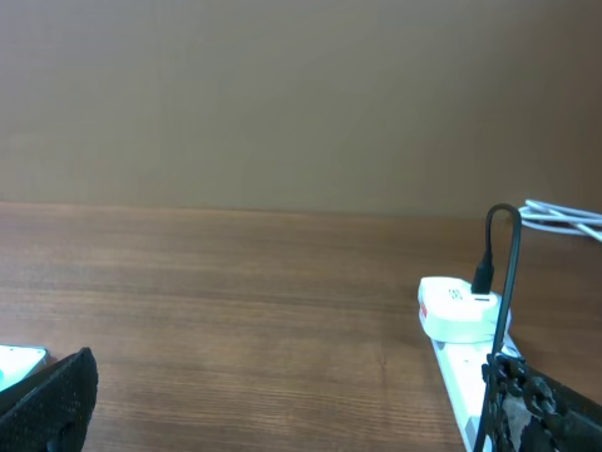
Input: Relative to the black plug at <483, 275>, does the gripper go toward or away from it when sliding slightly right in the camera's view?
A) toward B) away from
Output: A) toward
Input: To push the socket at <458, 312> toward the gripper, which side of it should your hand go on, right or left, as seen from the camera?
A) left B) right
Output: B) right
